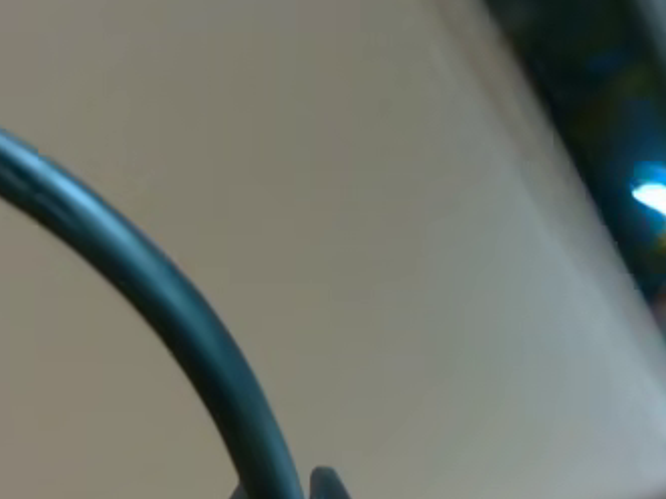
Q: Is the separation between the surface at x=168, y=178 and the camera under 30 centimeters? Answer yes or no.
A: No.
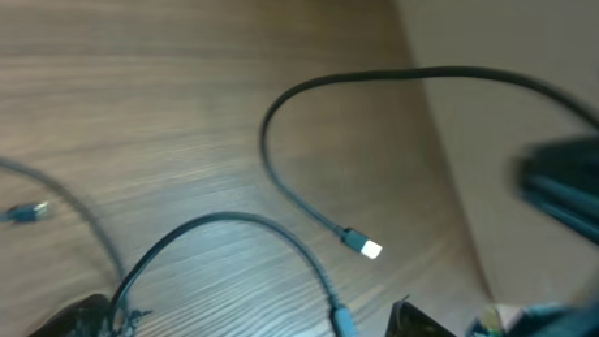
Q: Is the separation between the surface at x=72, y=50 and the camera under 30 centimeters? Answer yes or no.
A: No.
